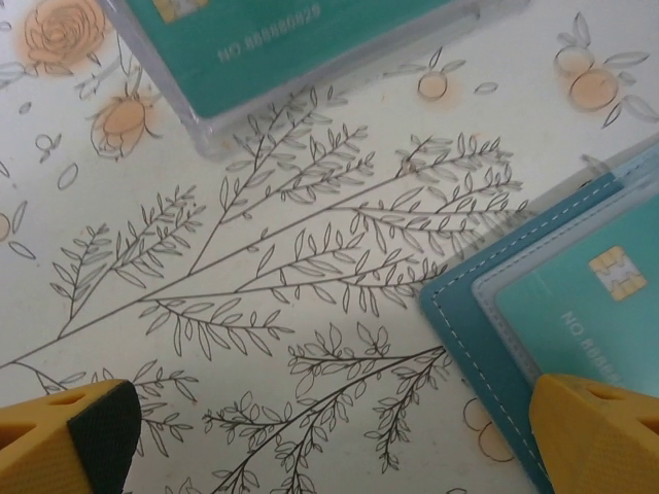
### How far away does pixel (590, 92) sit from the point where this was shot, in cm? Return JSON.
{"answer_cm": 11.0}

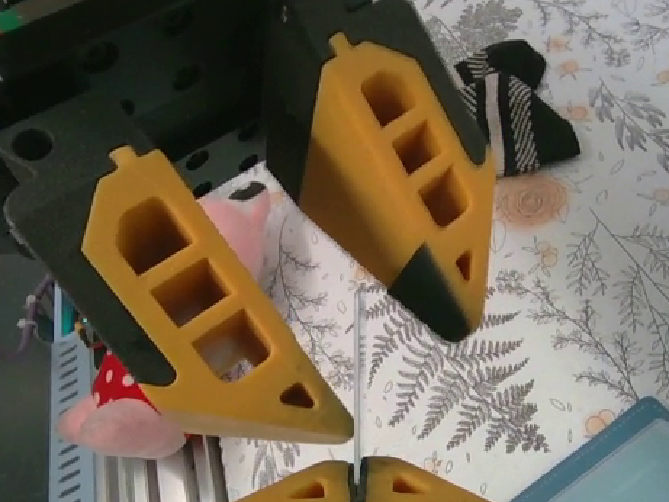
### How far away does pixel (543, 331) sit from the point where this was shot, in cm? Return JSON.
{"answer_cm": 32.8}

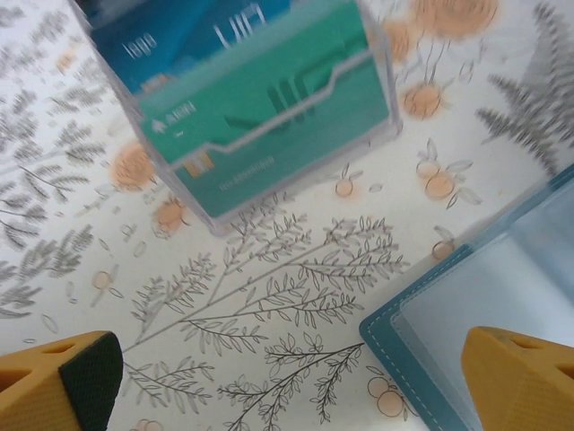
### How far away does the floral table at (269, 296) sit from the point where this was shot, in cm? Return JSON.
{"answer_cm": 16.3}

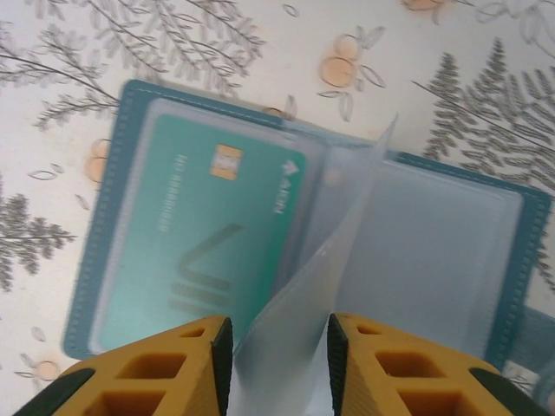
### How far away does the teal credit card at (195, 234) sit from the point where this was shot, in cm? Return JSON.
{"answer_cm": 12.0}

